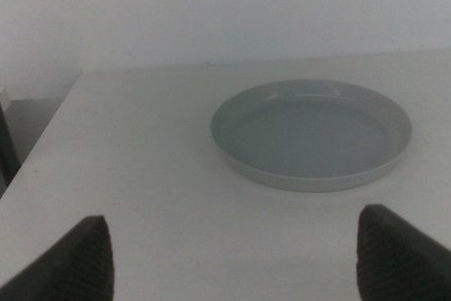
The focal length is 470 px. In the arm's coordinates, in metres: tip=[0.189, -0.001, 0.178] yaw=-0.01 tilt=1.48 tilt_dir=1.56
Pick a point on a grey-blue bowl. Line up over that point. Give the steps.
Grey-blue bowl: at (311, 132)
Going straight down, the gripper lands: below the picture
Offset right in the picture ≈ 0.079 m
Offset up in the picture ≈ 0.314 m
Picture right, in the arm's axes = (cos(yaw), sin(yaw)) = (cos(-0.01), sin(-0.01)) = (1.000, -0.010)
Picture up, in the arm's axes = (-sin(yaw), cos(yaw)) = (0.010, 1.000)
Move = offset right × picture right + offset up × picture up = 0.079 × (1.000, -0.010) + 0.314 × (0.010, 1.000) = (0.082, 0.313) m
Goal = tip + move = (0.189, -0.001) + (0.082, 0.313) = (0.271, 0.312) m
Distance to move = √(0.082² + 0.313²) = 0.324 m
Lined up before the move (within 0.02 m)? 0.324 ≥ 0.02, so no
